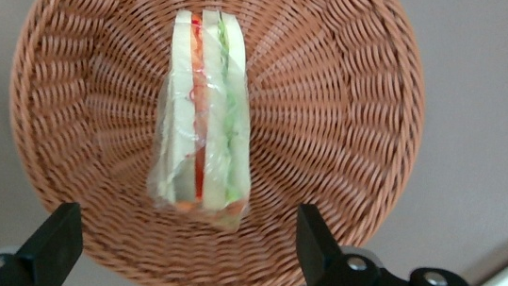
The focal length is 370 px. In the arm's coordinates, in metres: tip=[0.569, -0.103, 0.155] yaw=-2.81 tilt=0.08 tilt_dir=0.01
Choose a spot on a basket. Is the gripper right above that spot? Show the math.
Basket: at (339, 49)
Spot straight below the gripper: (200, 181)
Gap right in the image ~ 0.099 m
Gap up in the image ~ 0.065 m
Image right, in the arm's axes = (cos(yaw), sin(yaw)) = (cos(-2.81), sin(-2.81)) = (-0.946, -0.326)
Image up, in the arm's axes = (-sin(yaw), cos(yaw)) = (0.326, -0.946)
Move = gap right * image right + gap up * image up = 0.099 * (-0.946, -0.326) + 0.065 * (0.326, -0.946) = (-0.072, -0.094) m
Target = tip + move = (0.569, -0.103) + (-0.072, -0.094) = (0.497, -0.197) m
Distance to move = sqrt((-0.072)**2 + (-0.094)**2) = 0.118 m
Lined up (within 0.02 m)? 0.118 >= 0.02, so no
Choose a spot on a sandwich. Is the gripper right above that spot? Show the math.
Sandwich: at (203, 126)
Spot straight below the gripper: (200, 181)
Gap right in the image ~ 0.001 m
Gap up in the image ~ 0.027 m
Image right, in the arm's axes = (cos(yaw), sin(yaw)) = (cos(-2.81), sin(-2.81)) = (-0.946, -0.326)
Image up, in the arm's axes = (-sin(yaw), cos(yaw)) = (0.326, -0.946)
Move = gap right * image right + gap up * image up = 0.001 * (-0.946, -0.326) + 0.027 * (0.326, -0.946) = (0.008, -0.026) m
Target = tip + move = (0.569, -0.103) + (0.008, -0.026) = (0.577, -0.129) m
Distance to move = sqrt(0.008**2 + (-0.026)**2) = 0.027 m
Lined up (within 0.02 m)? 0.027 >= 0.02, so no
